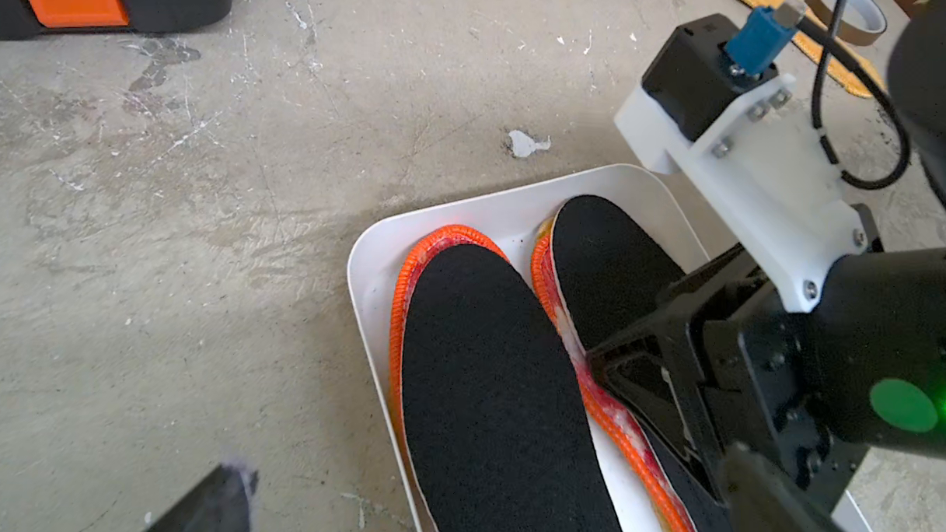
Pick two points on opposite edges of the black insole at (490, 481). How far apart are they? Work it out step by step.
Actual size ≈ 7.2 cm
Opposite edges: (426, 504), (592, 446)
Apparent size = √((592 - 426)² + (504 - 446)²) = 176 px
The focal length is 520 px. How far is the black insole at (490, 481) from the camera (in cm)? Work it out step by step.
Distance from the camera = focal length × actual size / apparent size = 520 × 7.2 / 176 = 21.3 cm
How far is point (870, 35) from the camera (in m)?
0.53
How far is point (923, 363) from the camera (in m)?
0.14
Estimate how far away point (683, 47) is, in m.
0.17
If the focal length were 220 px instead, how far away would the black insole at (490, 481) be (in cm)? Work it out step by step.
Distance from the camera = focal length × actual size / apparent size = 220 × 7.2 / 176 = 9.0 cm
